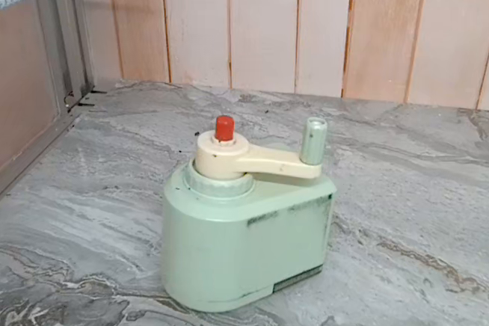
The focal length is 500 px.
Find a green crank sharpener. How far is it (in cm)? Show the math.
Position in the image: (244, 199)
Endpoints: (164, 212), (331, 215)
Size in pixels = sqrt((331 - 164)^2 + (215 - 212)^2) = 167 px
True size: about 8.7 cm
Distance = focal length * true size / size in pixels = 500 * 8.7 / 167 = 26.0 cm
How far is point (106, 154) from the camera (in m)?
0.396
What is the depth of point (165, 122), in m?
0.444
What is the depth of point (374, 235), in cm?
32.1
